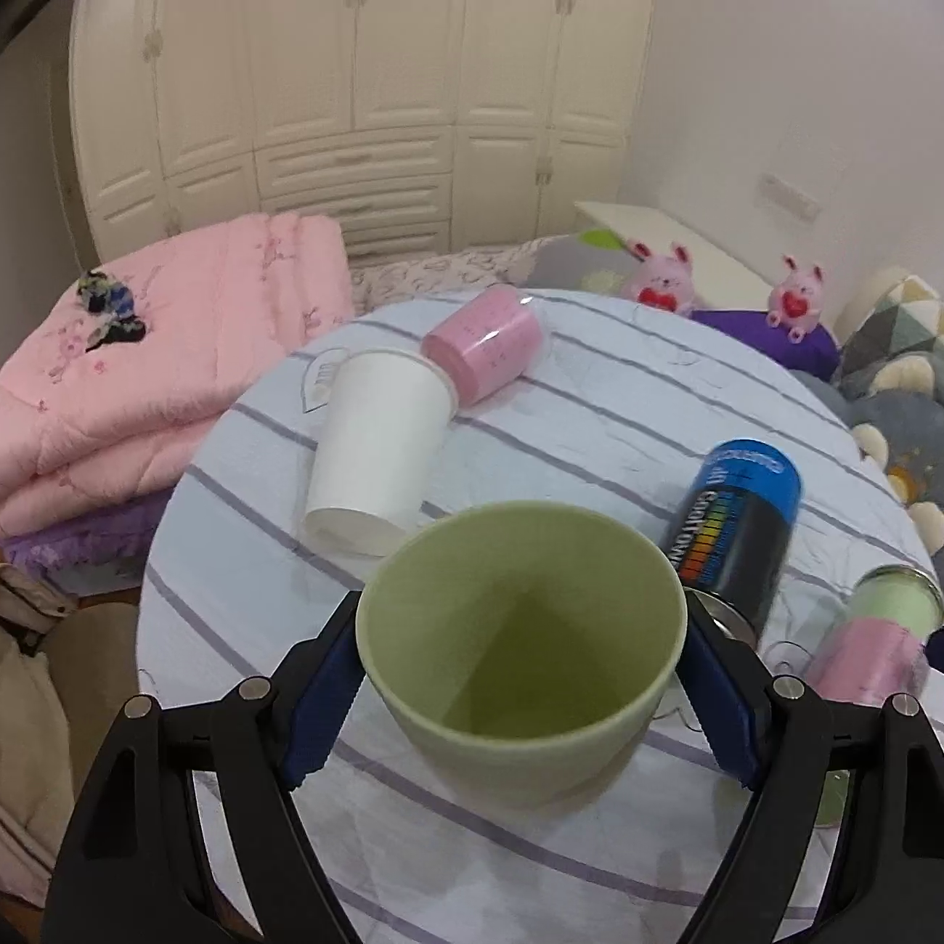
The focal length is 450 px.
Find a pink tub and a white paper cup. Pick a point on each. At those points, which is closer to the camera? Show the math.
Pink tub: at (485, 342), depth ≈ 26.8 cm
White paper cup: at (376, 451), depth ≈ 19.6 cm
Comparison: 19.6 < 26.8
Closer: white paper cup
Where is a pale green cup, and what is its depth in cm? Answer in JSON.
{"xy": [521, 654], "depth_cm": 14.8}
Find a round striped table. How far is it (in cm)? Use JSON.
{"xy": [601, 407], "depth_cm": 30.7}
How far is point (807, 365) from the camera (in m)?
0.726
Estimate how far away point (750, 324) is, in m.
0.714
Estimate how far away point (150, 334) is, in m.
0.590
